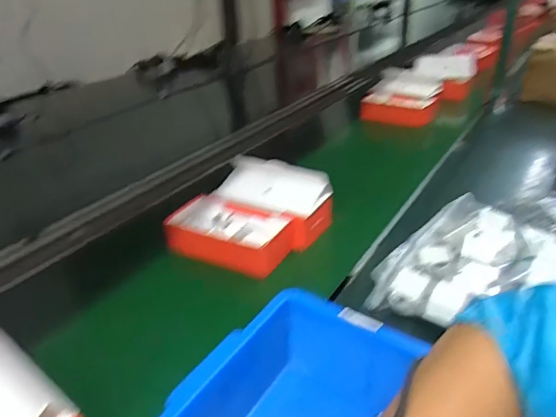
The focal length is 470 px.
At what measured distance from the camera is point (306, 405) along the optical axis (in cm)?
47.0

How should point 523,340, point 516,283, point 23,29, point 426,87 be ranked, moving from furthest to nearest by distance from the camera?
point 426,87 > point 23,29 > point 516,283 > point 523,340

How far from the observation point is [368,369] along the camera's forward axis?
0.45 m

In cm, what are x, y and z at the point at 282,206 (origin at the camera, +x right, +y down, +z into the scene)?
(0.7, -0.3, 72.3)

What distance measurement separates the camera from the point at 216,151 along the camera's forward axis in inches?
39.76

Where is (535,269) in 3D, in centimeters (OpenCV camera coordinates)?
(31.0, 7.3, 55.0)

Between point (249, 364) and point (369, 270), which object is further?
point (369, 270)

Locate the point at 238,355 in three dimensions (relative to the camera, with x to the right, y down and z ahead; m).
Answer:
(-0.035, 0.130, 0.418)

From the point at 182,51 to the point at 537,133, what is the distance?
122.1cm

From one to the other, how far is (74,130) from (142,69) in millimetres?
656

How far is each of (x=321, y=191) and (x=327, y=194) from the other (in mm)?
18

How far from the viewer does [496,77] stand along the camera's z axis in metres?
1.26

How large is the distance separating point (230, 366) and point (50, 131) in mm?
960

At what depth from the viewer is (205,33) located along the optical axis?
170.4cm

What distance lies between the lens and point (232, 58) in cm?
173.6

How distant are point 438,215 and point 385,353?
30.4 cm

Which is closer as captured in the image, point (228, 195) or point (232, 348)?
point (232, 348)

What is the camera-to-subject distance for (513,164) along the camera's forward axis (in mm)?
1236

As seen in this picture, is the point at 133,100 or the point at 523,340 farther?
the point at 133,100

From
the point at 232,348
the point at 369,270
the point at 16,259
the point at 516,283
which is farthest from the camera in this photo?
the point at 16,259

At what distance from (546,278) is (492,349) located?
32.5cm

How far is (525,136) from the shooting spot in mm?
1190

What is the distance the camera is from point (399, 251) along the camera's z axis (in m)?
0.64
